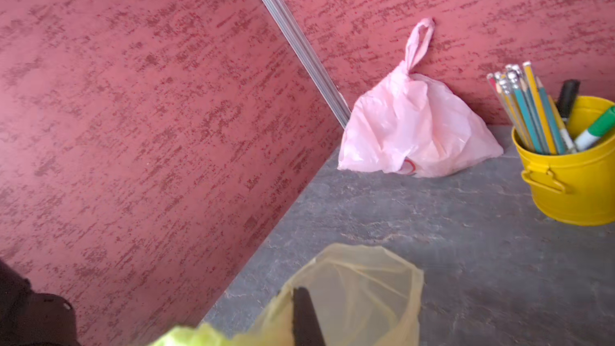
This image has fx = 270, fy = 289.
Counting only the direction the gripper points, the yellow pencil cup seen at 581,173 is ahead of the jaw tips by 19.5 cm.
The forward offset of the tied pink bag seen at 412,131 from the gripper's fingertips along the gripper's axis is 35.0 cm.
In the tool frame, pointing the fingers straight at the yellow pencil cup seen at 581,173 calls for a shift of 31.7 cm to the right and 6.5 cm down.
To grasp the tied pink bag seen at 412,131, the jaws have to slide right.
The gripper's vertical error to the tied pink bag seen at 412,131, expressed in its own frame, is 8.5 cm down.
